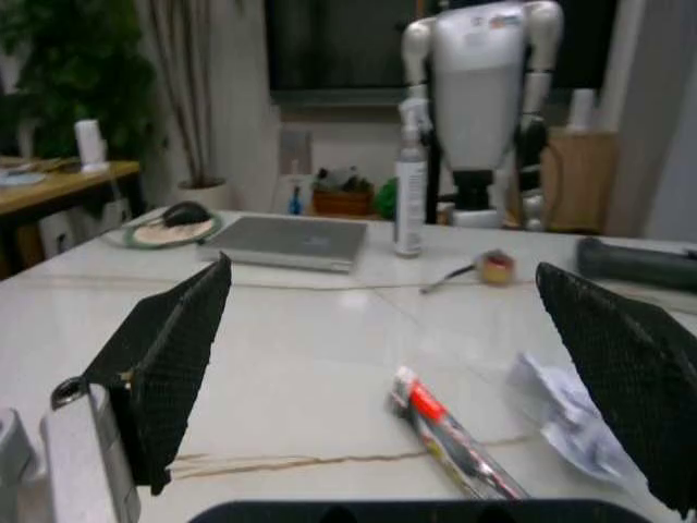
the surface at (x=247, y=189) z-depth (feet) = 8.6
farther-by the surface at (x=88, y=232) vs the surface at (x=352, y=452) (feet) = 6.9
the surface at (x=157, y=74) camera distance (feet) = 8.4
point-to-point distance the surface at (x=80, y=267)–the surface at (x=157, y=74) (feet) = 7.7
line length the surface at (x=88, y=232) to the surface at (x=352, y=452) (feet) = 9.1
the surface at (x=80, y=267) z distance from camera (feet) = 2.2
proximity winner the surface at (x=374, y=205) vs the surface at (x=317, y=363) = surface at (x=317, y=363)
